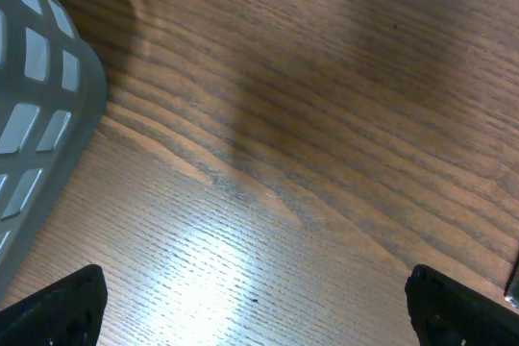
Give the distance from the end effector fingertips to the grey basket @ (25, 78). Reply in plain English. The separation between the fingertips and the grey basket measures 115 mm.
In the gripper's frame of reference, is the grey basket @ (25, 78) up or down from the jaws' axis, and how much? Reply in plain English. The gripper's vertical error to the grey basket @ (25, 78), expressed in its own frame, is 53 mm up.
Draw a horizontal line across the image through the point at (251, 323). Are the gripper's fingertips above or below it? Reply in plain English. The gripper's fingertips appear above the point at (251, 323) in the image.
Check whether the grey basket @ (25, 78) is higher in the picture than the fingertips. Yes.
